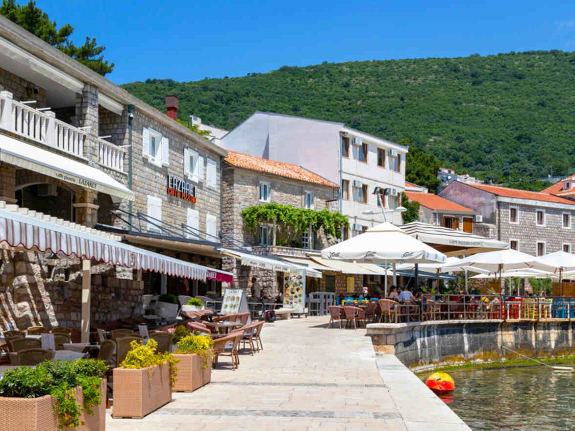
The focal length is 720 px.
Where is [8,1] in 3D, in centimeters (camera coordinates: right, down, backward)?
(-1296, -993, -3350)

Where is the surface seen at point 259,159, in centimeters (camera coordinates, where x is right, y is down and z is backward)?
(-152, -303, -3937)

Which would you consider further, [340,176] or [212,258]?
[340,176]

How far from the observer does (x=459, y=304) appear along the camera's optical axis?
74.7ft

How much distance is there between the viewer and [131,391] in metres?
8.02

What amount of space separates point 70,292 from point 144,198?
7585 mm

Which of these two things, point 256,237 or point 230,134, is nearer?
point 256,237

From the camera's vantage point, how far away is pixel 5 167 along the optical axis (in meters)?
17.5

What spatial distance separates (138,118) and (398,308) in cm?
1182

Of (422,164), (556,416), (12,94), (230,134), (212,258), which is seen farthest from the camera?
(422,164)

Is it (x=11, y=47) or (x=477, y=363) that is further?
(x=477, y=363)

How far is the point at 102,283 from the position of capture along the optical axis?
20.4 metres

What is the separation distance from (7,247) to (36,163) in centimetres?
193

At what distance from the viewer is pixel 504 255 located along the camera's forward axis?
925 inches

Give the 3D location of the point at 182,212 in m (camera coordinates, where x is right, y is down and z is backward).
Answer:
(-4.20, -0.13, -28.80)

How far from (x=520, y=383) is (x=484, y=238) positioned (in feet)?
16.2

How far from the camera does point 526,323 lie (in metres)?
25.8

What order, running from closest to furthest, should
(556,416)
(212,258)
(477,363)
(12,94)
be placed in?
(556,416)
(12,94)
(477,363)
(212,258)

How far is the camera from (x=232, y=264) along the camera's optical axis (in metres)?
33.8

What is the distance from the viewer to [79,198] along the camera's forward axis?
66.3 ft

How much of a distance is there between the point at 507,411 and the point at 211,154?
68.1 feet

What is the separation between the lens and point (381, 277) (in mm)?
44408

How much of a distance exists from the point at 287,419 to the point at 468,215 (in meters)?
44.6
